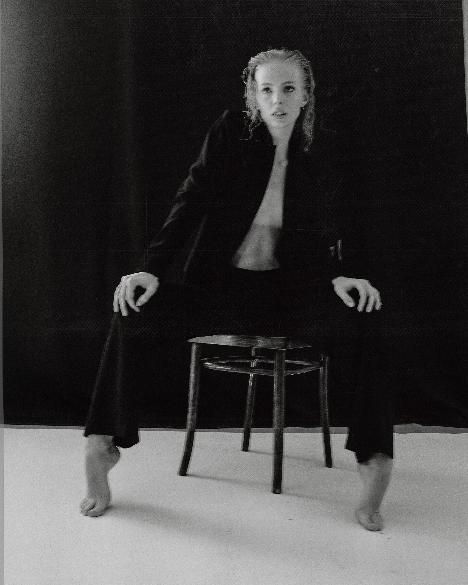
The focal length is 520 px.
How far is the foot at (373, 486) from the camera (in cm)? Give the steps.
Endpoints: (378, 453), (365, 528)
Real size ≈ 21.3 cm
Apparent size = √((378 − 365)² + (528 − 453)²) = 76 px
Depth = focal length × real size / apparent size = 520 × 21.3 / 76 = 145.7 cm
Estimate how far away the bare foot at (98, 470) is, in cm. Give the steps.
Endpoints: (104, 435), (95, 516)
Real size ≈ 23.9 cm
Apparent size = √((104 − 95)² + (516 − 435)²) = 81 px
Depth = focal length × real size / apparent size = 520 × 23.9 / 81 = 153.4 cm
